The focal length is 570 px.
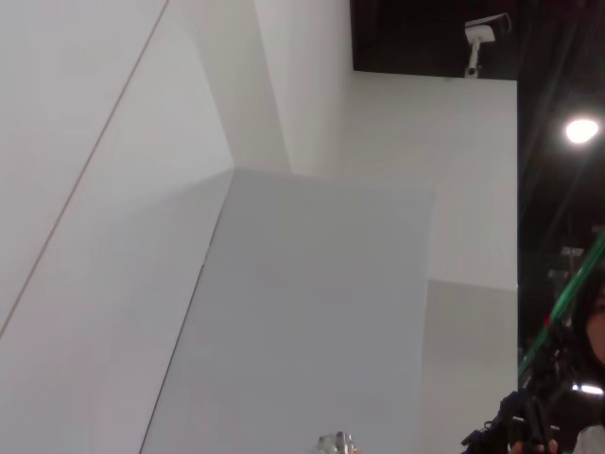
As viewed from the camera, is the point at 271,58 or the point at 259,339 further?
the point at 271,58

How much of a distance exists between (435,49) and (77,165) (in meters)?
2.404

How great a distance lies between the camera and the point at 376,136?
2.607 m

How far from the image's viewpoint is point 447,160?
249.8 cm

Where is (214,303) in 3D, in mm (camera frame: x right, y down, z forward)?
(-144, 128, 1009)

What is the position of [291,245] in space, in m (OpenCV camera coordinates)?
(-0.009, 0.028, 1.062)

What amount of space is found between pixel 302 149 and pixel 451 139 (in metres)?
0.923

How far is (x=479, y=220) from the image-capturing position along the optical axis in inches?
91.04

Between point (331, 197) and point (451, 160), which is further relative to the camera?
point (451, 160)

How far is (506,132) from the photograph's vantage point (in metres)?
2.547

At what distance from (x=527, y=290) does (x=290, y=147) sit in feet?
16.252

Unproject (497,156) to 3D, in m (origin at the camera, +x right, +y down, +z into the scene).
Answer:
(0.861, -0.316, 2.481)

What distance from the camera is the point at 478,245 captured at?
88.75 inches

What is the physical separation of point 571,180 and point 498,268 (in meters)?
2.717

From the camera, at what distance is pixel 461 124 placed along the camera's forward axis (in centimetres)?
259.9

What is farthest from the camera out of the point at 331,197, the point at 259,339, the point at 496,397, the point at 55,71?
the point at 496,397

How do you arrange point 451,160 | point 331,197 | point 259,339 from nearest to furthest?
point 259,339, point 331,197, point 451,160

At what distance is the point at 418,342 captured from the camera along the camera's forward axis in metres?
0.947

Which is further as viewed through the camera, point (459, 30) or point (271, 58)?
point (459, 30)

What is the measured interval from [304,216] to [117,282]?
0.435m

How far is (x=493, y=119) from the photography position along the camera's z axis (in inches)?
102.21

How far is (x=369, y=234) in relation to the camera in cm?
106.3

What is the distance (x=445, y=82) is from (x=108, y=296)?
7.759ft
